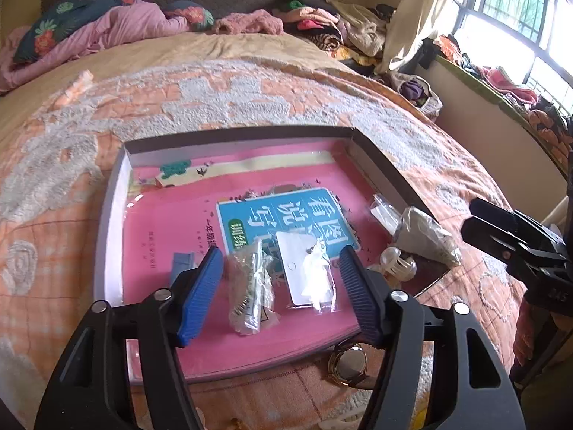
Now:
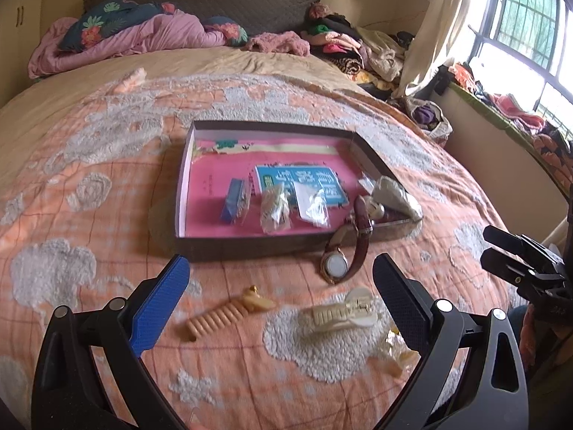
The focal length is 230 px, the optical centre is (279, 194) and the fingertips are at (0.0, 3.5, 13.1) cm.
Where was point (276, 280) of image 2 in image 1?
[267, 401]
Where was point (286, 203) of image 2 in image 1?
[266, 284]
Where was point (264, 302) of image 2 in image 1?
out of view
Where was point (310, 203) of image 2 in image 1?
[305, 270]
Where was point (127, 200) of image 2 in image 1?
[54, 282]
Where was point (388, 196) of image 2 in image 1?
[420, 240]
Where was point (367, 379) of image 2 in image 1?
out of view
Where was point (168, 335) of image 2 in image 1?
out of view
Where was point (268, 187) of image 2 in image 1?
[237, 247]
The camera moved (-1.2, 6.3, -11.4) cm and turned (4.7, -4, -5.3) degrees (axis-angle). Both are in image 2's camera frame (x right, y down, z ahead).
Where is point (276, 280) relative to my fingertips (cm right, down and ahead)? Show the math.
Same point in image 1: (267, 401)
Lens distortion: too large to triangulate
Depth by eye ≈ 20.8 cm
Right of the camera ≈ -0.3 cm
Down from the camera ≈ 8.2 cm
Offset = (right, down, depth) − fingertips = (-0.3, 8.2, 20.8) − (0.0, 3.5, 13.1) = (-0.3, 4.7, 7.7) cm
If I closed now, would that point be between the fingertips? no
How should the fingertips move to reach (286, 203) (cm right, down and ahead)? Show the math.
Same point in image 1: (266, 284)
Lens distortion: small
With the camera's turn undone = (266, 284) rotated by (-4.7, 4, 5.3) degrees = (272, 305)
Shift in y = 305 − 203 = 102 px
Pixels from centre = 305 − 194 = 111 px
Depth = (focal length × move down − pixels from centre × move ahead) / shift = (230 × 6.3 − 111 × (-11.4)) / 102 = (1449 − (-1265.4)) / 102 = 2714.4 / 102 = 26.6 cm
Right of the camera = (x − centre x) × depth / focal length = (286 − 279) × 26.6 / 230 = 0.8 cm
Down from the camera = (y − centre y) × depth / focal length = (203 − 194) × 26.6 / 230 = 1.0 cm
Offset = (right, down, depth) − fingertips = (0.8, 1.0, 26.6) − (0.0, 3.5, 13.1) = (0.8, -2.5, 13.5) cm
If I closed now, would that point be between the fingertips? no
